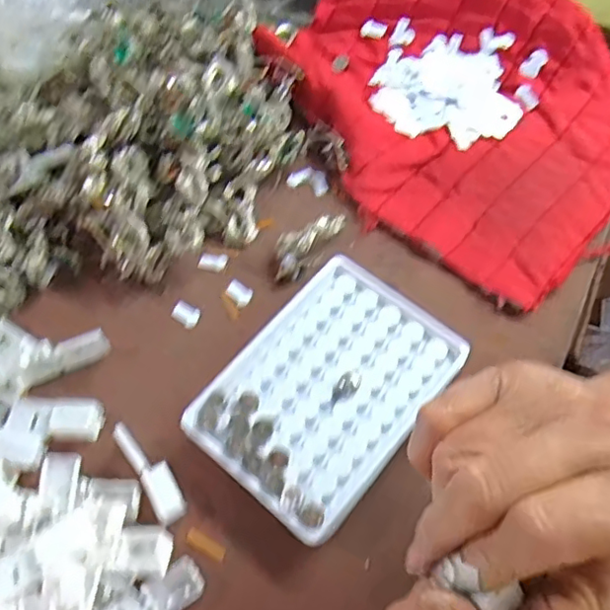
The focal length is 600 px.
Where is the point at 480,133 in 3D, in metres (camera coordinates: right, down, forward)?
(0.121, -0.118, 0.413)

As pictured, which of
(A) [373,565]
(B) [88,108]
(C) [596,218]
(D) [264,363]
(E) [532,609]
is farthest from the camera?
(B) [88,108]

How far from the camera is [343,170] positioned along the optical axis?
396mm

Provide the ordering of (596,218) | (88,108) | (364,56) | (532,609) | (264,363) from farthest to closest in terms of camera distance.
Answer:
(364,56) → (88,108) → (596,218) → (264,363) → (532,609)

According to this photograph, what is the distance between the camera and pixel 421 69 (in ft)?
1.411

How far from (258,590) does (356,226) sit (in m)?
0.222

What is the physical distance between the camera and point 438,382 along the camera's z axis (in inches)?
12.58

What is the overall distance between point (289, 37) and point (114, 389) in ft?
1.004

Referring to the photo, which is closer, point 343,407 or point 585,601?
point 585,601

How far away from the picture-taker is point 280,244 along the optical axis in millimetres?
375

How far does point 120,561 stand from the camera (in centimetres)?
30.0

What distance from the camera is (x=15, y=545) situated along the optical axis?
0.311 meters

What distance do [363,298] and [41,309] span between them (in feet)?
0.676

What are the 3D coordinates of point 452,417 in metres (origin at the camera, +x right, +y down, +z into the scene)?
(0.052, 0.040, 0.212)

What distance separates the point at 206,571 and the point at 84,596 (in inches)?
2.28

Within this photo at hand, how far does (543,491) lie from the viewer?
0.179 metres

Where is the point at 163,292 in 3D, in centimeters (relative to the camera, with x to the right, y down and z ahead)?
(-9.0, -0.8, 38.0)

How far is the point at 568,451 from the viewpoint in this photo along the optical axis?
0.607ft

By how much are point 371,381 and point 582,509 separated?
6.12 inches

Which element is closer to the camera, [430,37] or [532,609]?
[532,609]

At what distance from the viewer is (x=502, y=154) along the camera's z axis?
39.5cm

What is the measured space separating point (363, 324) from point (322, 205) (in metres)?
0.104

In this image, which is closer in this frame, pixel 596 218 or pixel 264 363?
pixel 264 363
